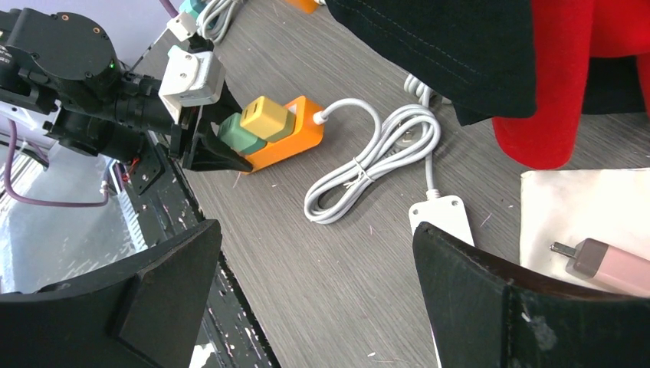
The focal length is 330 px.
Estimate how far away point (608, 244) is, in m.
0.258
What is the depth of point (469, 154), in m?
0.334
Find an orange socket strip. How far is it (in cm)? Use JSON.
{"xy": [305, 137], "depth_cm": 37.5}
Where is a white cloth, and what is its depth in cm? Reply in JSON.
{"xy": [581, 203], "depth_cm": 27.0}
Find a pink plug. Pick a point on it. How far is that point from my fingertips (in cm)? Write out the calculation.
Where the fingertips would meet: pixel (314, 228), depth ≈ 14.9 cm
Pink plug: pixel (601, 264), depth ≈ 23.2 cm
Forward = object depth − fingertip depth = 23.2 − 14.9 = 8.3 cm
Right of the fingertips ≈ 20.2 cm
Down from the fingertips ≈ 3.6 cm
Distance = √(forward² + right² + down²) = √(8.3² + 20.2² + 3.6²) = 22.1 cm
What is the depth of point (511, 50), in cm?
12.6
